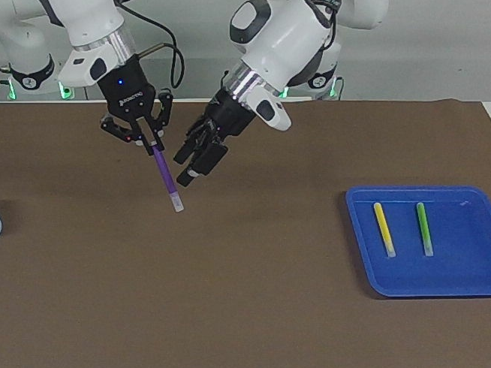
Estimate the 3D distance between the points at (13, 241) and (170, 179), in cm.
40.4
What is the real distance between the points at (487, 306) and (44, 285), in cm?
89.3
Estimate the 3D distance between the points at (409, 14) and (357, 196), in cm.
111.6
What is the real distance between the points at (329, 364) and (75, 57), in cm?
69.9
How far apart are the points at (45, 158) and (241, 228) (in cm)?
50.3
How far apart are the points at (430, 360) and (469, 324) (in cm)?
12.4
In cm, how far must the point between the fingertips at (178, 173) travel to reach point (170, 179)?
1.9
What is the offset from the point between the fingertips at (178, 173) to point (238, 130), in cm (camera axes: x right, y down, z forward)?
9.9, -6.8, -6.5
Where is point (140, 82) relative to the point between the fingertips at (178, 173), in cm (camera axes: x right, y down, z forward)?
-5.9, -13.7, -10.0
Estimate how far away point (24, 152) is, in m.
1.135
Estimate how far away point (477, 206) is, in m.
1.054
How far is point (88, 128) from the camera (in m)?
1.188
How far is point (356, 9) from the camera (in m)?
1.109
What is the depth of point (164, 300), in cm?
92.2
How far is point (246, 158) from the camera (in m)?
1.137
